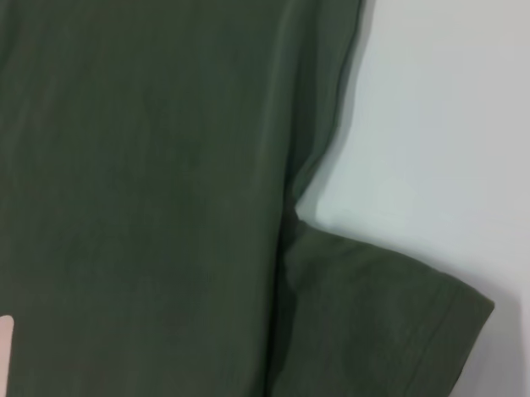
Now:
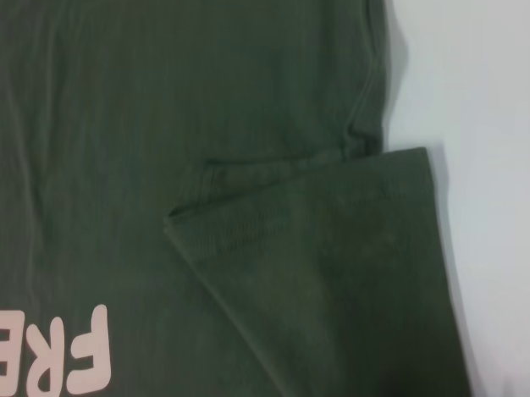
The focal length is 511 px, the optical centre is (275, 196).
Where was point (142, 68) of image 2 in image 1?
[112, 60]
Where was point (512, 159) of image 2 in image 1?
[498, 249]
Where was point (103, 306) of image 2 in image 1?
[11, 317]
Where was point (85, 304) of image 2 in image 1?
out of view
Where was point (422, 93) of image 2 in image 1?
[417, 163]
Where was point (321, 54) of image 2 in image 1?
[319, 98]
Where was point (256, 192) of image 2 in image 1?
[227, 226]
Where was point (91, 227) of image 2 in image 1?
[12, 223]
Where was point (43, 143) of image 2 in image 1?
out of view
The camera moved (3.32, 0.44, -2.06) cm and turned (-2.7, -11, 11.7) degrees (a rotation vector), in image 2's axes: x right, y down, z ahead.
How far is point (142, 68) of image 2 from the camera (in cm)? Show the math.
Same point in image 1: (112, 60)
Lens distortion: small
Corrected for the turn = (112, 60) rotated by (2.7, 11, -11.7) degrees = (188, 66)
Parallax in x = 188 - 142 = 46 px
Pixels from centre = 188 - 275 = -87 px
Depth = (focal length * move right - pixels from centre * move ahead) / parallax = (511 * 3.32 - (-87) * (-2.06)) / 46 = (1696.52 - 179.22) / 46 = 1517.3 / 46 = 33.0 cm
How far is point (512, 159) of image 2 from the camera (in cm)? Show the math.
Same point in image 1: (498, 249)
Lens distortion: small
Corrected for the turn = (498, 249) rotated by (2.7, 11, -11.7) degrees = (631, 167)
Parallax in x = 631 - 512 = 119 px
Pixels from centre = 631 - 275 = 356 px
Depth = (focal length * move right - pixels from centre * move ahead) / parallax = (511 * 3.32 - 356 * (-2.06)) / 119 = (1696.52 - (-733.36)) / 119 = 2429.88 / 119 = 20.4 cm
